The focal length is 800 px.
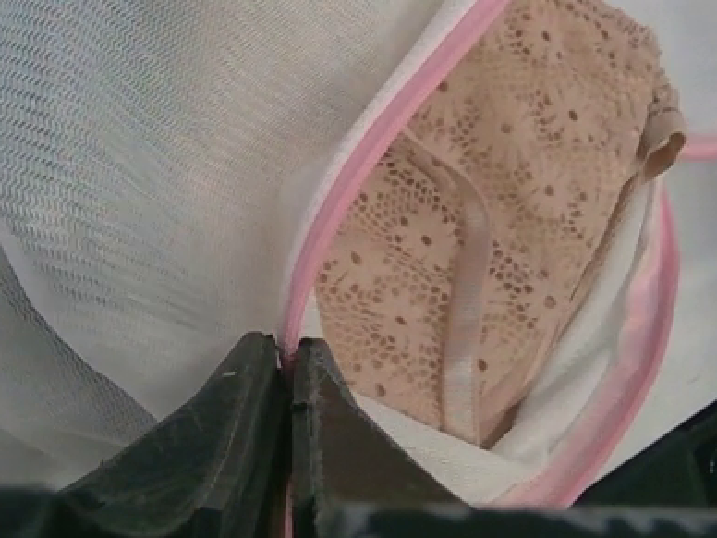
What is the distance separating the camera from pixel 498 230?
0.641ft

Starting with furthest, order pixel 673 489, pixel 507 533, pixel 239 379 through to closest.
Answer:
pixel 673 489 > pixel 239 379 > pixel 507 533

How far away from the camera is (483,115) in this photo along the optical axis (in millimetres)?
195

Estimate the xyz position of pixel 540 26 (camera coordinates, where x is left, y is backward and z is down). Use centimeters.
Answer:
(-4.5, -20.1, -6.0)

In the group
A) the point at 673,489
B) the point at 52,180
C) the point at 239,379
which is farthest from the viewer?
the point at 673,489

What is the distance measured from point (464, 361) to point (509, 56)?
75 millimetres

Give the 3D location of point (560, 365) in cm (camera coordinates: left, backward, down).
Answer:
(-4.9, -19.9, 2.3)

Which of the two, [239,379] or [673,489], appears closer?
[239,379]

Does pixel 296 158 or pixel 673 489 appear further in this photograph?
pixel 673 489

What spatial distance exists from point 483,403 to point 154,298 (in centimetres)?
8.3

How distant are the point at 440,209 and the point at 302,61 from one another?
0.165 ft

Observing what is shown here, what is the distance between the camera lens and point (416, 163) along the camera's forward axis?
18.9cm

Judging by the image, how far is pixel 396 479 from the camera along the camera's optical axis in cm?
8.2

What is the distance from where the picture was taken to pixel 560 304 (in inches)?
7.82

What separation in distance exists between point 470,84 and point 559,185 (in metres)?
0.033

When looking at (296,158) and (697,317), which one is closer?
(296,158)

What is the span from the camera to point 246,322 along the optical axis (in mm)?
160

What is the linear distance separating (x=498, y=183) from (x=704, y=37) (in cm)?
25.8

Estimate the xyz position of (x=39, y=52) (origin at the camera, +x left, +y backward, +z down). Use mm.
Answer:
(64, -156, -43)

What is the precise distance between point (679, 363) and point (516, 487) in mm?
218

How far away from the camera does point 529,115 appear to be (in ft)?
0.649

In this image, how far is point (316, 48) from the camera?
0.165m

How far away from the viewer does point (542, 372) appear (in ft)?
0.649
